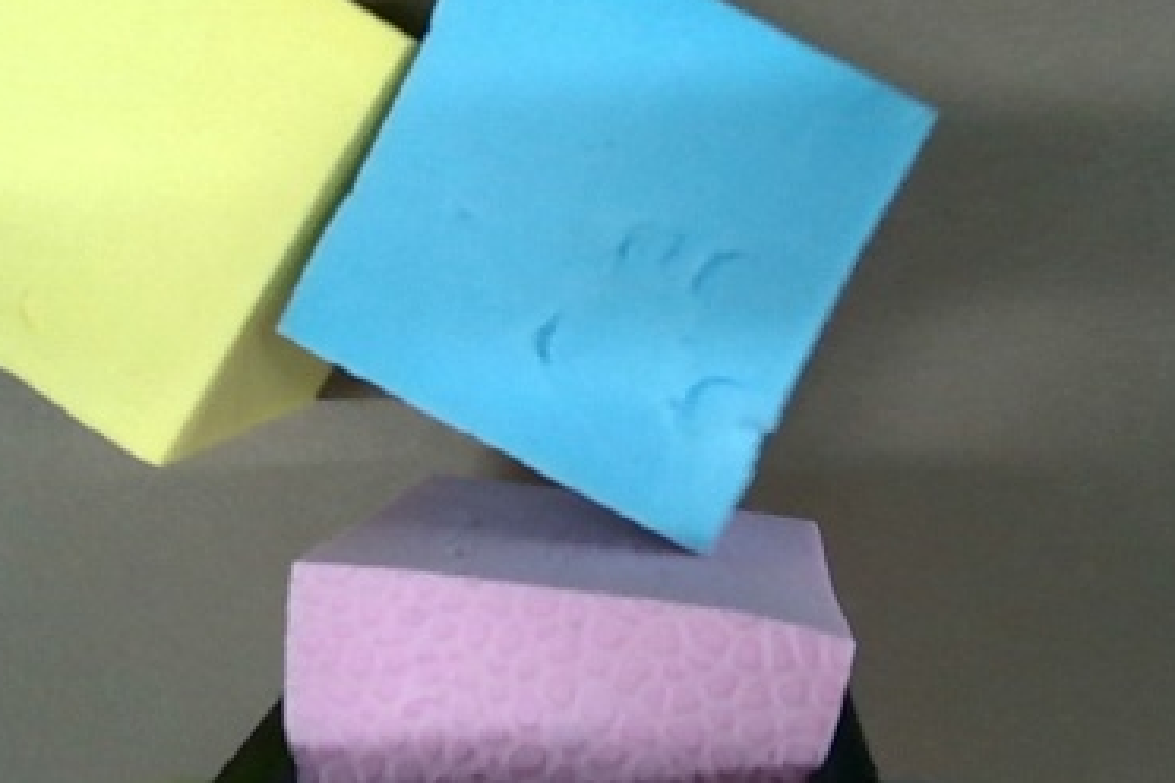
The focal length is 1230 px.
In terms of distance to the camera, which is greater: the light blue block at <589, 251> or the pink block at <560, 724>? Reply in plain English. The light blue block, by depth.
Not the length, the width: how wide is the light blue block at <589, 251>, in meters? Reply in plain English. Just about 0.058 m.
